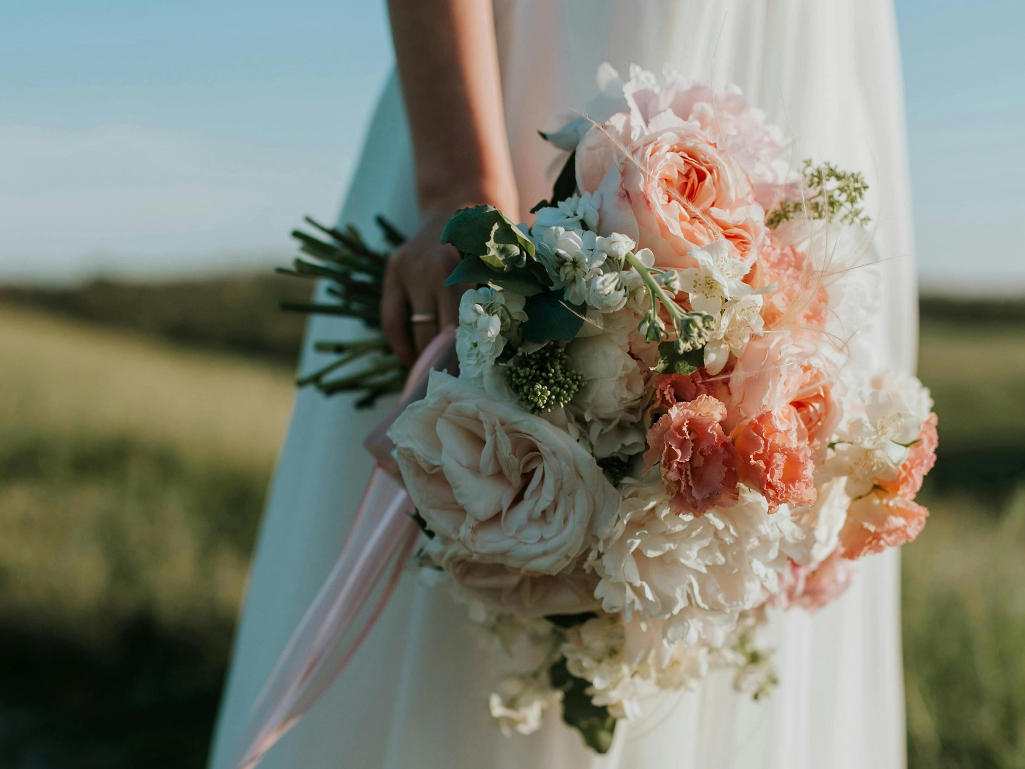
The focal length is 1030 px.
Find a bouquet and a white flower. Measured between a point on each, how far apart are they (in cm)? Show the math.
Bouquet: at (648, 407), depth ≈ 53.8 cm
White flower: at (498, 477), depth ≈ 51.6 cm
Difference in the image plane ≈ 8.5 cm
Depth difference = 53.8 − 51.6 = 2.2 cm
Distance = √(difference in the image plane² + depth difference²) = √(8.5² + 2.2²) = 8.8 cm
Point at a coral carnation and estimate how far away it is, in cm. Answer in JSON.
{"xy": [695, 455], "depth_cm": 49.8}
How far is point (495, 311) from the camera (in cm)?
50.9
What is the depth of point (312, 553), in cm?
79.5
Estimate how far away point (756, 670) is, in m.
0.668
